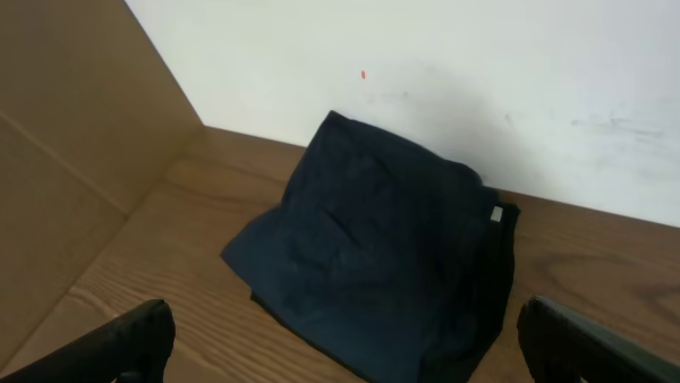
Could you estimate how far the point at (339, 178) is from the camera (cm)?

46 centimeters from the camera.

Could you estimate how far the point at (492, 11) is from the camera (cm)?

33 centimeters from the camera.

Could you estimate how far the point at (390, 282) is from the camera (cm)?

40 centimeters from the camera.

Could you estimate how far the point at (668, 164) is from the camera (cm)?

38 centimeters from the camera.

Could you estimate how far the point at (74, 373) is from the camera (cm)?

6 centimeters from the camera.

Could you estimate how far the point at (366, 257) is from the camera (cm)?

42 centimeters from the camera.

